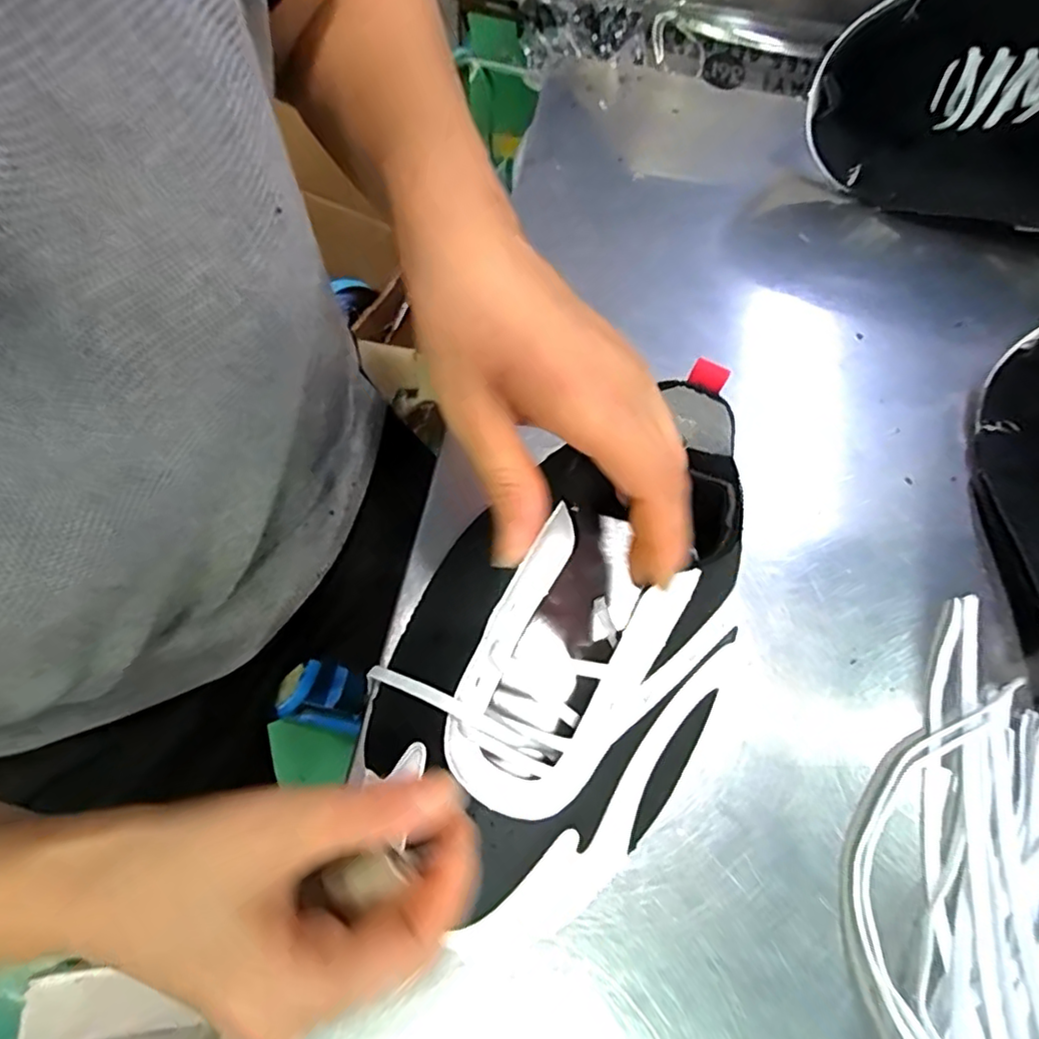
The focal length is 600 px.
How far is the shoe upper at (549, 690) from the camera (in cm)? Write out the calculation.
Opposite edges: (698, 360), (514, 939)
Physical size ≈ 26.7 cm
Size in the image = √((698 − 514)² + (939 − 360)²) = 608 px
Distance from the camera = focal length × physical size / size in the image = 600 × 26.7 / 608 = 26.3 cm
